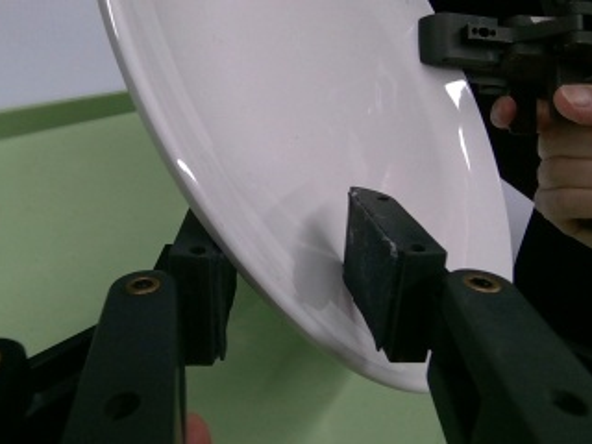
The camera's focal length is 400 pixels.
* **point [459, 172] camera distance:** 20.0 centimetres
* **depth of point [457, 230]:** 18.8 centimetres
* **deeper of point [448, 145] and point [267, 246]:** Point [448, 145]
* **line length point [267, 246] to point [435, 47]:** 15.9 centimetres
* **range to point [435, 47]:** 20.1 centimetres
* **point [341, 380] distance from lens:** 18.7 centimetres
